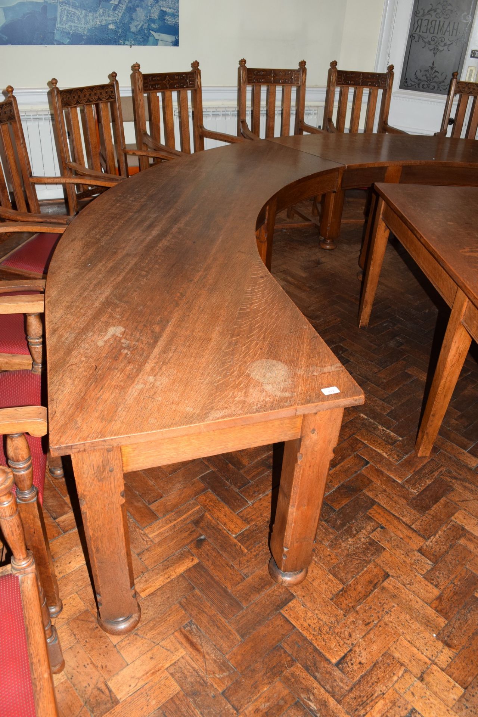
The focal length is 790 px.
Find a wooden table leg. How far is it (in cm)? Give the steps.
Position in the image: (107, 536)
Endpoints: (95, 452), (122, 632)
Apparent size = sqrt((122 - 95)**2 + (632 - 452)**2) = 182 px
Actual size ~ 53.9 cm
Distance from the camera = focal length * actual size / apparent size = 790 * 53.9 / 182 = 234.0 cm
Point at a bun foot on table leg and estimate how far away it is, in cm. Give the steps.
Position in the image: (120, 623)
Endpoints: (101, 627), (140, 618)
Apparent size = sqrt((140 - 101)**2 + (627 - 618)**2) = 40 px
Actual size ~ 13.4 cm
Distance from the camera = focal length * actual size / apparent size = 790 * 13.4 / 40 = 264.6 cm
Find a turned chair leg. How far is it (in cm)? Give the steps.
Position in the image: (32, 518)
Endpoints: (14, 434), (55, 617)
Apparent size = sqrt((55 - 14)**2 + (617 - 434)**2) = 188 px
Actual size ~ 53.2 cm
Distance from the camera = focal length * actual size / apparent size = 790 * 53.2 / 188 = 223.6 cm
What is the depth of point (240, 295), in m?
2.69
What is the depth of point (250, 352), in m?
2.41
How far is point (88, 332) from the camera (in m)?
2.46
